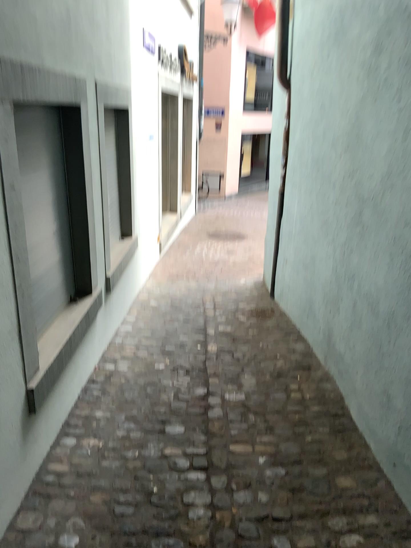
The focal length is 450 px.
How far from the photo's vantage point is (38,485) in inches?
82.8

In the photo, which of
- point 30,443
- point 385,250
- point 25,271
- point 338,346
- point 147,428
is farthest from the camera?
point 338,346

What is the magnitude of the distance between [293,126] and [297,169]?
1.31ft

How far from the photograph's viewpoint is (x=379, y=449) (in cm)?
225

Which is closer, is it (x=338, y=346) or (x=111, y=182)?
(x=338, y=346)

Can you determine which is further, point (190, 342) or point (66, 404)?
point (190, 342)

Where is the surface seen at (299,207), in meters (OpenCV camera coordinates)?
(0.81, -0.51, 3.86)

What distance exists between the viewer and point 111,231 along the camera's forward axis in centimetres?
366

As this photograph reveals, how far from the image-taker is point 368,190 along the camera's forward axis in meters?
2.51

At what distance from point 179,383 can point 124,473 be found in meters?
0.88

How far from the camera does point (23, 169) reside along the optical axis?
1849mm

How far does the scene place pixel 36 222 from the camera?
7.19ft

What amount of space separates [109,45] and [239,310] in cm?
244

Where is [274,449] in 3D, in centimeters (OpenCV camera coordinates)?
(36, 95, 239)

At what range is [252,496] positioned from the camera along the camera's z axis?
2.05 metres

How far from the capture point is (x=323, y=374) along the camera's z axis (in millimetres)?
3195

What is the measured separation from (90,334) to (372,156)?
2033 millimetres

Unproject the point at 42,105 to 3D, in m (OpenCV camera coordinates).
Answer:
(-0.72, -0.72, 2.01)

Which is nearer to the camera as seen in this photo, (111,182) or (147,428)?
(147,428)

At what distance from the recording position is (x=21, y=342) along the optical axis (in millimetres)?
1849

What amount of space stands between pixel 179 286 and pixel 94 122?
7.56 ft

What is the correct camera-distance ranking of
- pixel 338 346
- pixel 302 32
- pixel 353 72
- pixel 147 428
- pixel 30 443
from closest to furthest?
1. pixel 30 443
2. pixel 147 428
3. pixel 353 72
4. pixel 338 346
5. pixel 302 32

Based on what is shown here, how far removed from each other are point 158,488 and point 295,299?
2.27 metres
